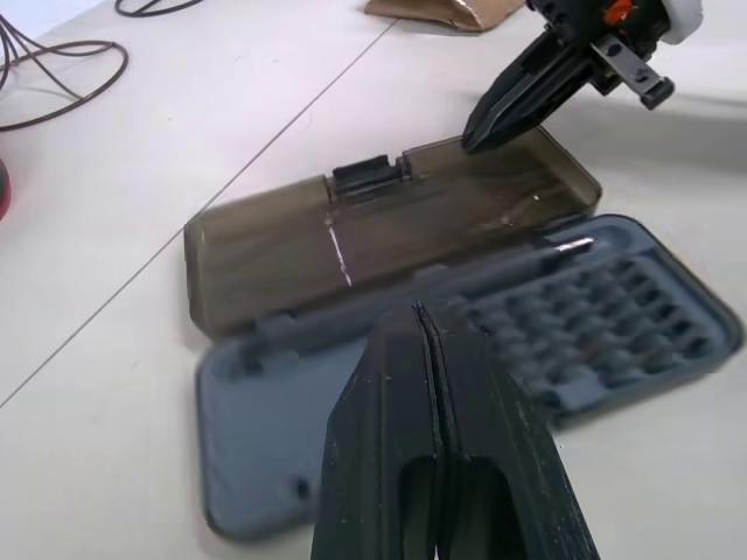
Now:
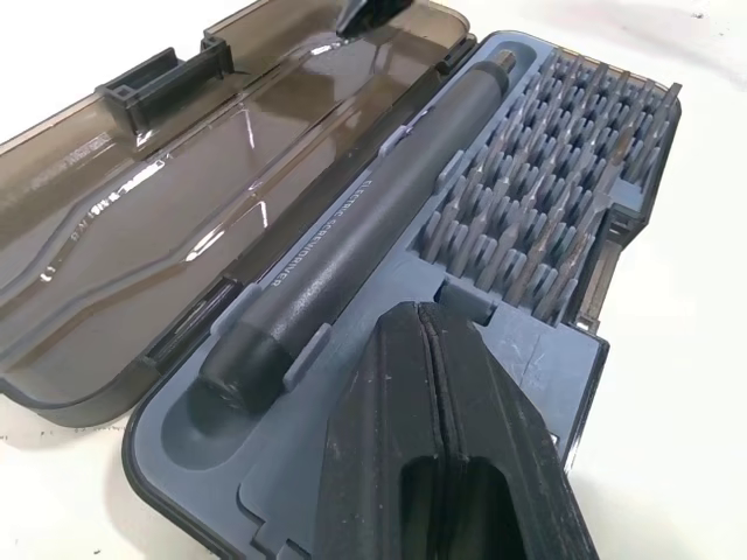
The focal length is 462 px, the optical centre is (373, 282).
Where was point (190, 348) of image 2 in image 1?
on the gripper
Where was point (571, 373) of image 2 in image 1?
out of view
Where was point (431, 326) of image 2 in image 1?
on the gripper
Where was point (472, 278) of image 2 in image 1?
out of view
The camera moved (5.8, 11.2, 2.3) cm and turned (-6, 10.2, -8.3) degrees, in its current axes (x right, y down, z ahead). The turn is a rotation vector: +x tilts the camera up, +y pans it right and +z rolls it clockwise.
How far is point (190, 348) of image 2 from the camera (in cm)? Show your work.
Same point in image 1: it moves with the camera, so can't triangulate
Estimated depth: about 10.7 cm
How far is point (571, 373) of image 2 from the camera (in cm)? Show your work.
Same point in image 1: out of view, so can't triangulate
Estimated depth: about 10.6 cm
